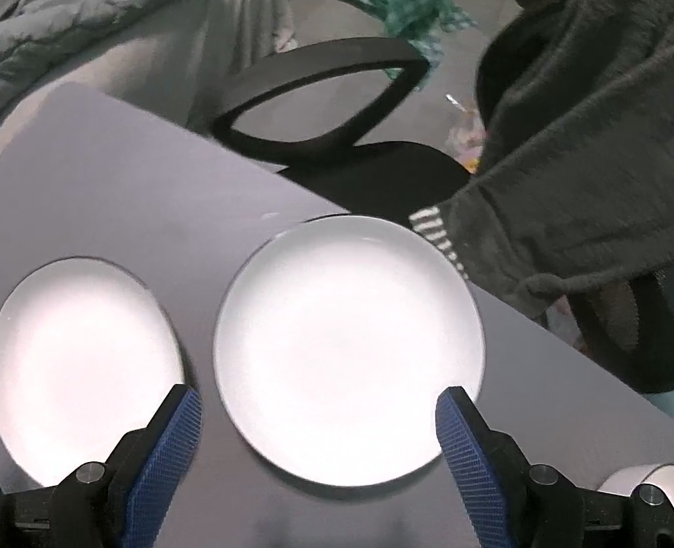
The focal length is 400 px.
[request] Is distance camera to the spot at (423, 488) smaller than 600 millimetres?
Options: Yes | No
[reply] Yes
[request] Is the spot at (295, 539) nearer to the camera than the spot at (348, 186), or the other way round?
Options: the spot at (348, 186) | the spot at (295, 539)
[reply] the spot at (295, 539)
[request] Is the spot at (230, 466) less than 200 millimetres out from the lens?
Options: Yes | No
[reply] No
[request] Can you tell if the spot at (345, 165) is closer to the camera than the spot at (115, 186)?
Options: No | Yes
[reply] No
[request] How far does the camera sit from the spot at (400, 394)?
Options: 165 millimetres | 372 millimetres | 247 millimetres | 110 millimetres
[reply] 247 millimetres
